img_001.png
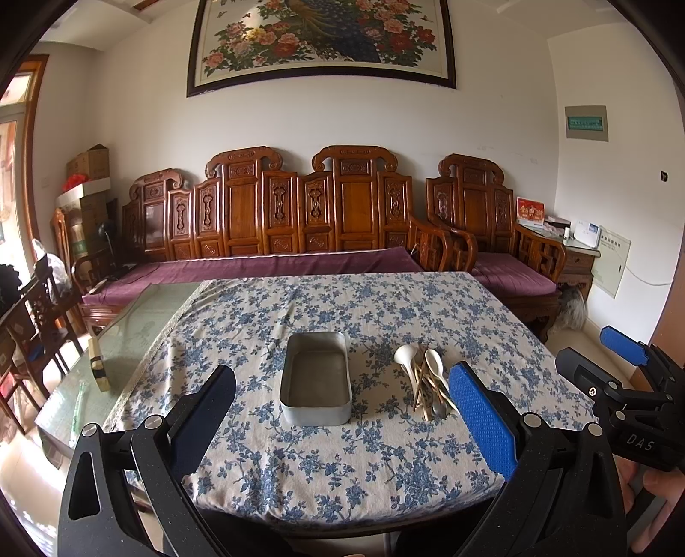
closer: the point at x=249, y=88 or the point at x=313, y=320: the point at x=313, y=320
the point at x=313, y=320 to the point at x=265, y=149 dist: 124 cm
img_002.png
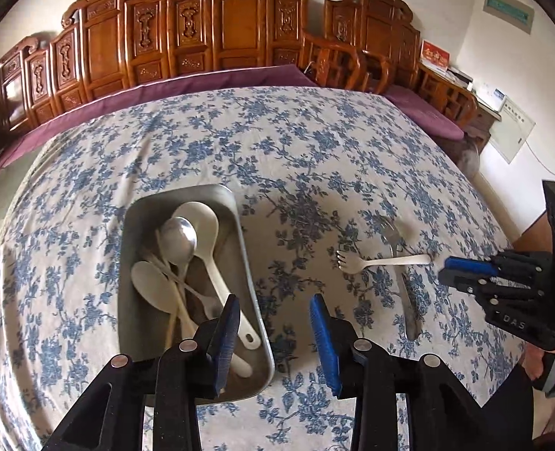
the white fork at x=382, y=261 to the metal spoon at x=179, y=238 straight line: 24 cm
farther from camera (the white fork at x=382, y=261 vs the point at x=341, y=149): the point at x=341, y=149
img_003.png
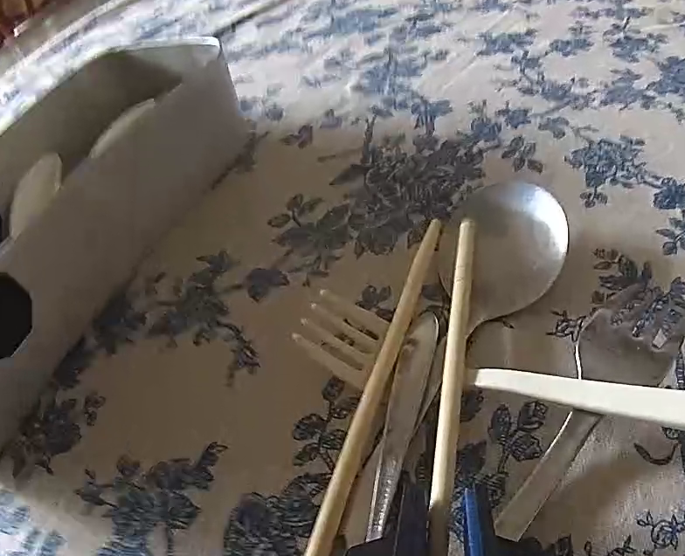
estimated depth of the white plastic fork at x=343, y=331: 17 cm
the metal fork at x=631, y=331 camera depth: 14 cm
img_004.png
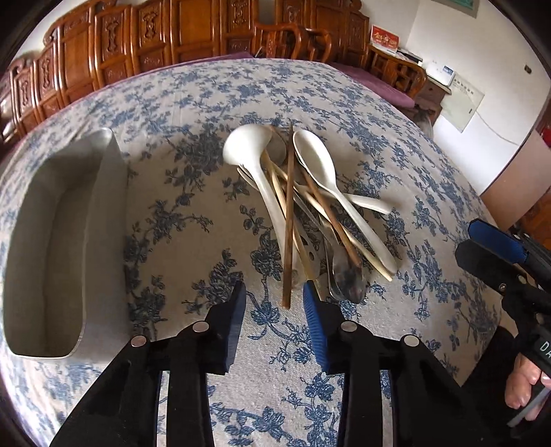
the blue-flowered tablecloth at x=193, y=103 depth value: 27 cm
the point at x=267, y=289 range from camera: 14 cm
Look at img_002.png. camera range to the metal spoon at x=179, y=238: 23 cm
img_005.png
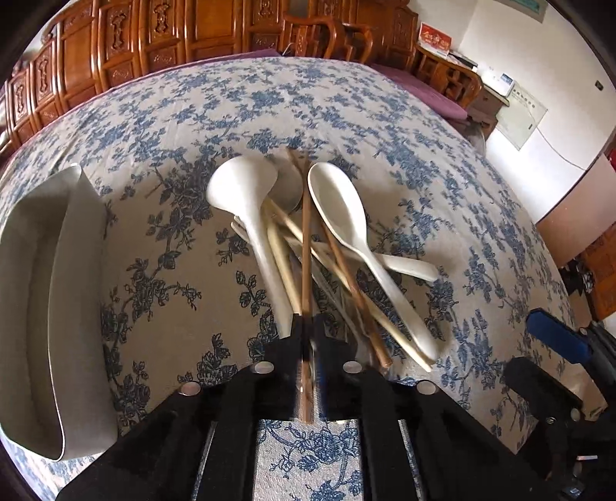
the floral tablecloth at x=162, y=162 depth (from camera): 19 cm
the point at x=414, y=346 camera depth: 13 cm
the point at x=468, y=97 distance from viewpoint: 77 cm
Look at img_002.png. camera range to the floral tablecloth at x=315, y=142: 41 cm
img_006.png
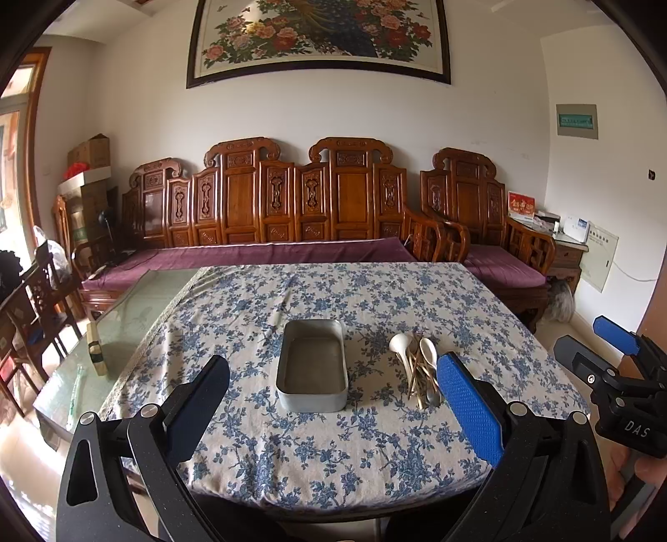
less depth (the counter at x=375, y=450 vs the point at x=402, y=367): the counter at x=375, y=450
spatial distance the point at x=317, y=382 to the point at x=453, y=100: 188 cm
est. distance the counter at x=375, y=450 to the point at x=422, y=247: 110 cm
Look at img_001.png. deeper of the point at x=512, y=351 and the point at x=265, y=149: the point at x=265, y=149
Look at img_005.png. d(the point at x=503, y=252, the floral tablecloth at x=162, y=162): 38 cm
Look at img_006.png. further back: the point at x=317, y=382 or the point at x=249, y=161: the point at x=249, y=161
